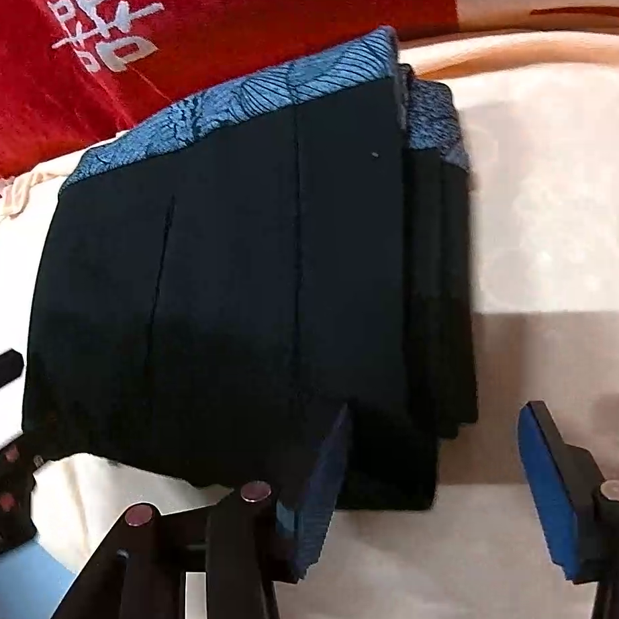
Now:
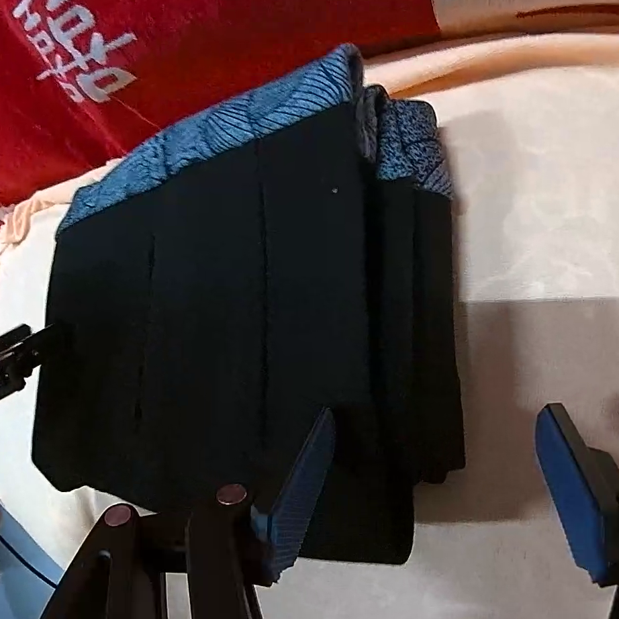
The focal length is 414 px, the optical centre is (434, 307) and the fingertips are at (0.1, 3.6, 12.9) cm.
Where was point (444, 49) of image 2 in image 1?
[461, 39]
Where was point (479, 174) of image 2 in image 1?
[491, 155]
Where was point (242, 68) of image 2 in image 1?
[268, 44]
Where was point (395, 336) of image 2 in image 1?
[420, 287]
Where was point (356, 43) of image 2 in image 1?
[392, 26]
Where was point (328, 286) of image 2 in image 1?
[363, 239]
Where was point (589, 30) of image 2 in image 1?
[596, 30]
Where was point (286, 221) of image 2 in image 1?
[324, 180]
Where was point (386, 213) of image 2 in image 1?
[416, 178]
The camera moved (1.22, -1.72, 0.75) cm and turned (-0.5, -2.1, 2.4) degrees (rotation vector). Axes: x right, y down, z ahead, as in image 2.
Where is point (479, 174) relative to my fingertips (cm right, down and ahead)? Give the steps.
Same point in image 1: (491, 155)
Lens distortion: too large to triangulate
Estimated depth ≈ 19.9 cm
Right of the camera ≈ 2.3 cm
Down from the camera ≈ -6.7 cm
From the fingertips = (right, down, depth) - fingertips = (2.3, -6.7, 19.9) - (0.1, 3.6, 12.9) = (2.2, -10.3, 7.0) cm
Would the fingertips close on that exact spot? no
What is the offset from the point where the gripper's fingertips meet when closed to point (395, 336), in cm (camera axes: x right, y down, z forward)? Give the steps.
Same point in image 1: (420, 287)
Lens distortion: small
With the camera's turn undone = (420, 287) rotated by (0.5, 2.1, -2.4) degrees = (434, 284)
Parallax in y = 284 - 336 = -52 px
Pixels from centre = 284 - 307 = -23 px
Depth = (focal length * move down - pixels from centre * move ahead) / parallax = (414 * (-1.72) - (-23) * 0.75) / (-52) = (-712.08 - (-17.25)) / (-52) = -694.83 / (-52) = 13.4 cm
Right of the camera = (x - centre x) * depth / focal length = (395 - 434) * 13.4 / 414 = -1.3 cm
Down from the camera = (y - centre y) * depth / focal length = (336 - 307) * 13.4 / 414 = 0.9 cm
From the fingertips = (right, down, depth) - fingertips = (-1.3, 0.9, 13.4) - (0.1, 3.6, 12.9) = (-1.4, -2.7, 0.5) cm
Would the fingertips close on that exact spot? no
